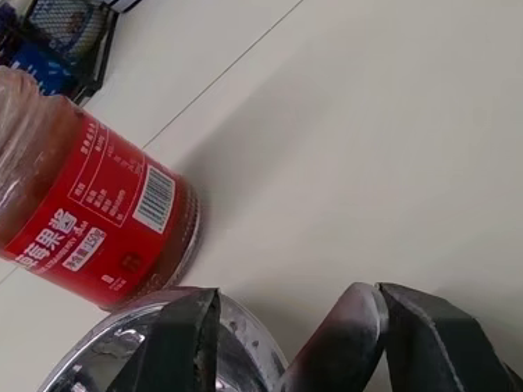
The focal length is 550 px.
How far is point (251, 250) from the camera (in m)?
0.172
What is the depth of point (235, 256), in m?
0.177
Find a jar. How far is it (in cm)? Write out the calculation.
Position in the image: (41, 185)
Edge pixels: (27, 267), (111, 129)
Apparent size = √((111 - 27)² + (267 - 129)²) = 162 px
Physical size ≈ 5.5 cm
Depth = focal length · physical size / apparent size = 550 · 5.5 / 162 = 18.7 cm
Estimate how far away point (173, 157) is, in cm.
25.4
